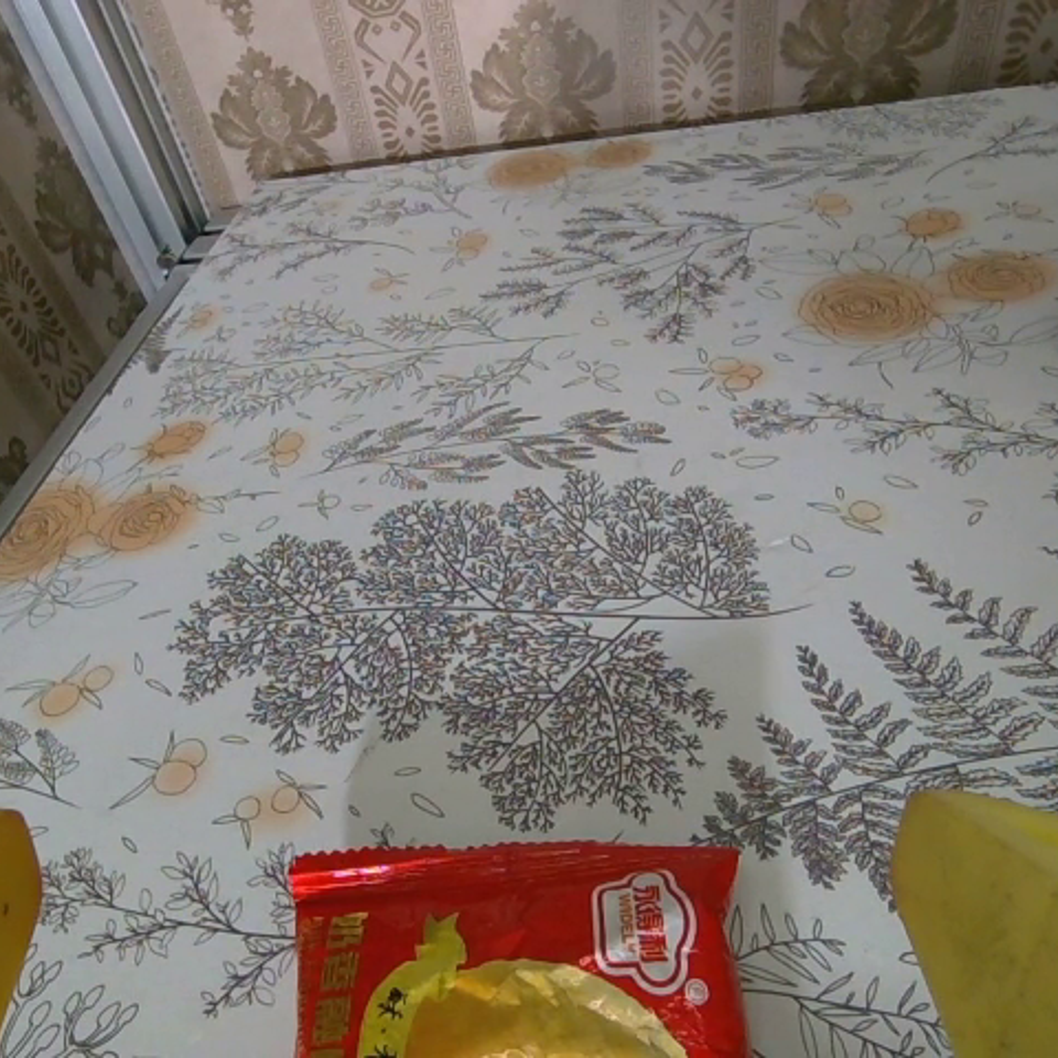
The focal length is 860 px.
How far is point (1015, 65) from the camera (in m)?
0.364
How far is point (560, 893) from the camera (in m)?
0.152
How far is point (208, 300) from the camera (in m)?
0.374
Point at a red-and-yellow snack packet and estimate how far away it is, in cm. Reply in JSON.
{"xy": [574, 948], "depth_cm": 14.3}
